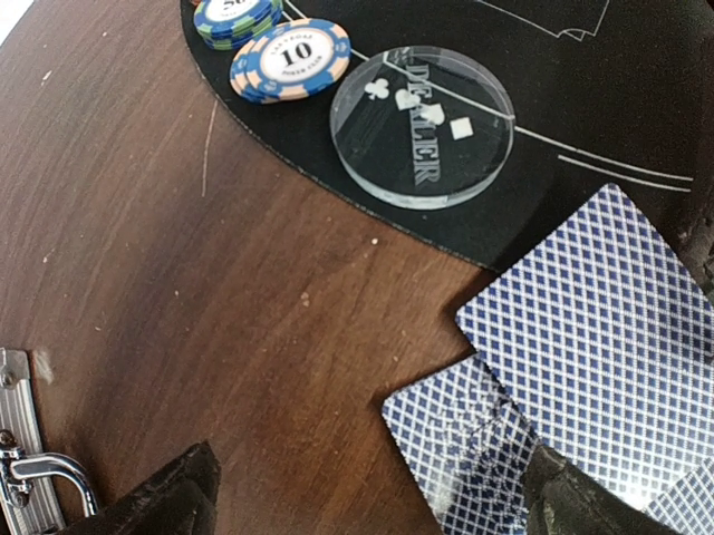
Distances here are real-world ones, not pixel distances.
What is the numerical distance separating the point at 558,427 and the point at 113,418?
160 millimetres

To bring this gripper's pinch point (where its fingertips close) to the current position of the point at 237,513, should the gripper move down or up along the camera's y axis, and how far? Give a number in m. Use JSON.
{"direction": "down", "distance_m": 0.030}

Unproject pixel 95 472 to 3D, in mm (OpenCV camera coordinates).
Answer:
(-118, 84, 120)

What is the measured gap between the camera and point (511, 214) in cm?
11.2

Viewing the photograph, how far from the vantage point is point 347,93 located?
0.389 ft

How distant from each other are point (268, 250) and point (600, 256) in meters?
0.104

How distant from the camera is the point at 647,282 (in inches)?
3.43

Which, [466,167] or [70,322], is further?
[70,322]

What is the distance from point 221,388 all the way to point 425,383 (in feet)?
0.223

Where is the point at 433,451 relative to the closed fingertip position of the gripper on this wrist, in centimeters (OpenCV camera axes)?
(1.8, -0.3, 0.8)

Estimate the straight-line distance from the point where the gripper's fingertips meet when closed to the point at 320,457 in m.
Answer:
0.024

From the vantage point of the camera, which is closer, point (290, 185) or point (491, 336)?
point (491, 336)

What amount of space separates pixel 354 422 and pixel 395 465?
0.75 inches

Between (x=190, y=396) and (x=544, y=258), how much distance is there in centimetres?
12.5

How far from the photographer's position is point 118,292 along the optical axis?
12.9cm

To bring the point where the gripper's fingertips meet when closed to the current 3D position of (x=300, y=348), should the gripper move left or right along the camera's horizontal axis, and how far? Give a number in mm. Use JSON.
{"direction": "left", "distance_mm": 22}

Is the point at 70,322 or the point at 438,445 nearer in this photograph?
the point at 438,445

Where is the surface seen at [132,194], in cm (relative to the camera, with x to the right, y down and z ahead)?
(-9.9, -3.6, 13.5)

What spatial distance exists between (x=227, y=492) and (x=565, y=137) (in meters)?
0.173

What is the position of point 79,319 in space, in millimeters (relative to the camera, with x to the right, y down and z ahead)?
(-125, 18, 130)

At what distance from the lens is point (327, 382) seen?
114 mm

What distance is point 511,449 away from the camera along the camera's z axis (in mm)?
96

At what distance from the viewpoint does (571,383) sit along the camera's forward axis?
91 millimetres

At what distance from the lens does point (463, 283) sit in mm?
113

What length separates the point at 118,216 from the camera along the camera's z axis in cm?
13.4
